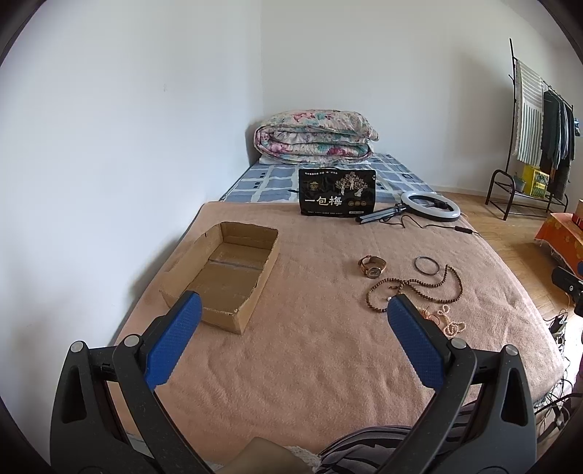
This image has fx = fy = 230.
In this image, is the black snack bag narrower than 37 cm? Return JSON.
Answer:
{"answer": true}
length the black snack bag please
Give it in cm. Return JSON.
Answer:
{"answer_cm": 23.6}
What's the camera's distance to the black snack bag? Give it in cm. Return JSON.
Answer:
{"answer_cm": 66.8}
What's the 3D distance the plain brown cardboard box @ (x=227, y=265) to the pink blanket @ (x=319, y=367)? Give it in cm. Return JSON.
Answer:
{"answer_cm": 30.4}
